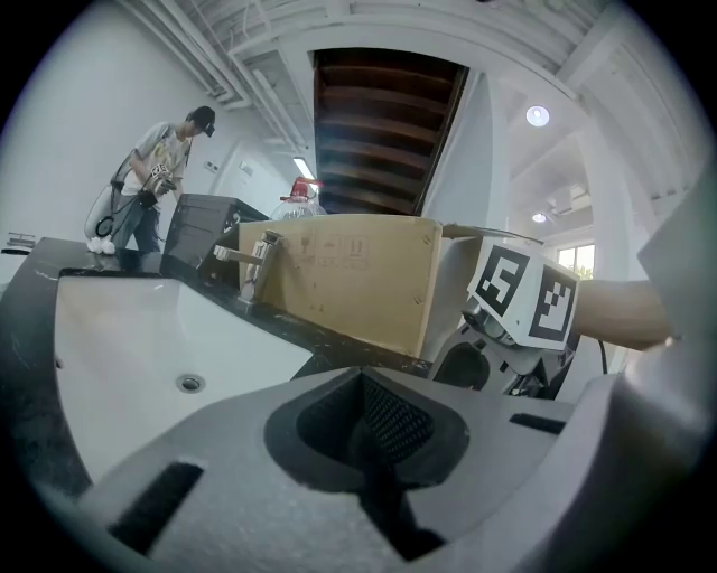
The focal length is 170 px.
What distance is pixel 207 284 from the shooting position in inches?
14.14

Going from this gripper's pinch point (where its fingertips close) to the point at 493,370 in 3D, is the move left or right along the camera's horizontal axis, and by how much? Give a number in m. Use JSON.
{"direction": "right", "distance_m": 0.112}

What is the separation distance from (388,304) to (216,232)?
73.7 cm

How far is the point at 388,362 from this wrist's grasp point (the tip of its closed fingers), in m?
0.228

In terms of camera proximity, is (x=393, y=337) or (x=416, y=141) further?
(x=416, y=141)

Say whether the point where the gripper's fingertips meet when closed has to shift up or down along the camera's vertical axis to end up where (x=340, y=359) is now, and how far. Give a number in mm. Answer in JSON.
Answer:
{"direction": "down", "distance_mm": 72}

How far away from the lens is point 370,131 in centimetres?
133.2

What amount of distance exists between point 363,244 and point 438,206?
149.2 cm

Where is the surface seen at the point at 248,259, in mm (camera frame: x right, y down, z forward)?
(-224, -52, 305)

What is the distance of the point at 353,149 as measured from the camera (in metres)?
1.526

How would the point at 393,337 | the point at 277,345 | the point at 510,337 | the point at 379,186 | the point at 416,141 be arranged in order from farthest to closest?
the point at 379,186, the point at 416,141, the point at 393,337, the point at 277,345, the point at 510,337

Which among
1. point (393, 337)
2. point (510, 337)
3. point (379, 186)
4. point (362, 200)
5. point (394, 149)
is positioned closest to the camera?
point (510, 337)

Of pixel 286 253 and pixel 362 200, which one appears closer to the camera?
pixel 286 253

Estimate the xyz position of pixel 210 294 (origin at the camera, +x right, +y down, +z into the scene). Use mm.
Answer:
(-341, 23, 314)

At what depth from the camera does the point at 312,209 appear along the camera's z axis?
59.1 cm

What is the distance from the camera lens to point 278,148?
2.263 metres

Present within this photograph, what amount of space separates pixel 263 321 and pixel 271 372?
0.147m

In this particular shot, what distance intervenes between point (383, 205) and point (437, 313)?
1652mm

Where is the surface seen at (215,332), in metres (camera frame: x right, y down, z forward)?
(-0.232, 0.078, 0.220)

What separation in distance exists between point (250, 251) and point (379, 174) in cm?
183.8

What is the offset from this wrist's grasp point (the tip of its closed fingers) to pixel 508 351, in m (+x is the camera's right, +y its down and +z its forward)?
(0.120, 0.004, 0.001)

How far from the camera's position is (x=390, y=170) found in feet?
5.526

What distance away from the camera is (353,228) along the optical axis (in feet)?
1.131

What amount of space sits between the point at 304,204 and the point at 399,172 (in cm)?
158.5

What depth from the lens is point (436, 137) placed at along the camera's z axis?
1193 millimetres

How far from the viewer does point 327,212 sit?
234.4 cm
